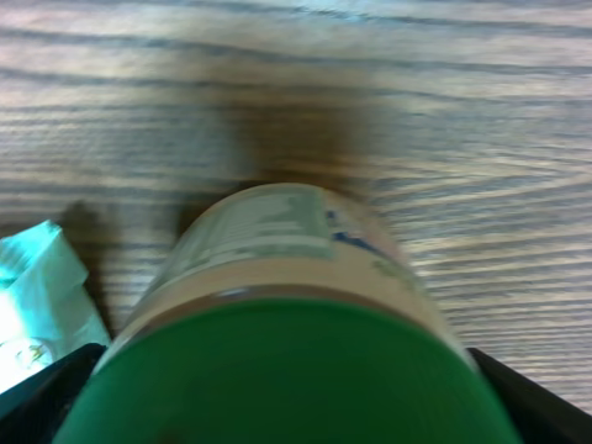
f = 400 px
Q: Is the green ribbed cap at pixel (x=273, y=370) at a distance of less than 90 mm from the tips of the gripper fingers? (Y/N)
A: Y
